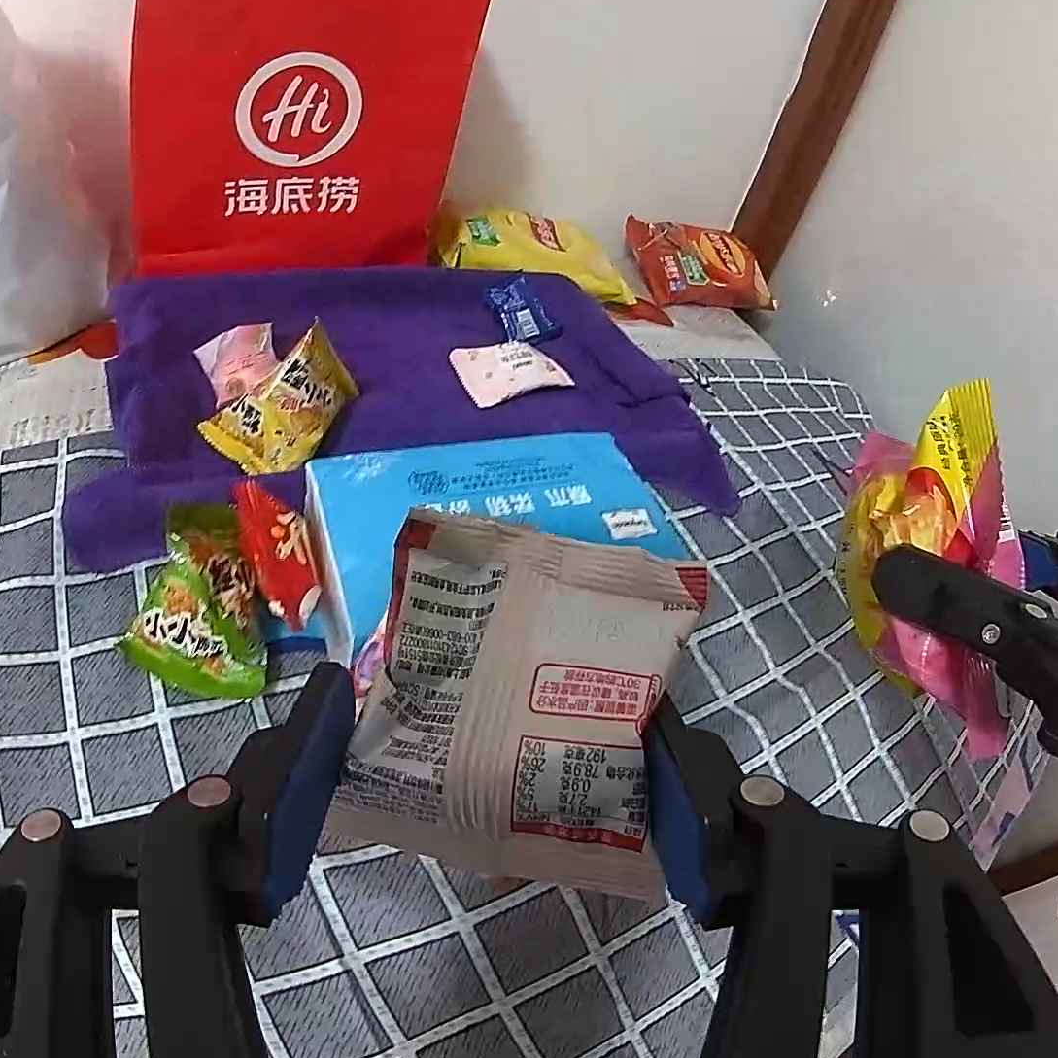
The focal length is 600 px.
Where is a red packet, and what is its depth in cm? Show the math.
Location: (275, 535)
Endpoints: (260, 485), (300, 631)
Size in pixels = √((300 - 260)² + (631 - 485)²) = 151 px
Real size ≈ 5.5 cm
Depth = focal length × real size / size in pixels = 600 × 5.5 / 151 = 21.9 cm
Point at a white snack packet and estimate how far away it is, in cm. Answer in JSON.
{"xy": [495, 755], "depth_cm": 9.5}
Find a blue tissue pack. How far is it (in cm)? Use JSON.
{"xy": [566, 483], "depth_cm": 26.7}
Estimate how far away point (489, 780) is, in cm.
9.4
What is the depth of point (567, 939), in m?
0.189
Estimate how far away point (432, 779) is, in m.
0.096
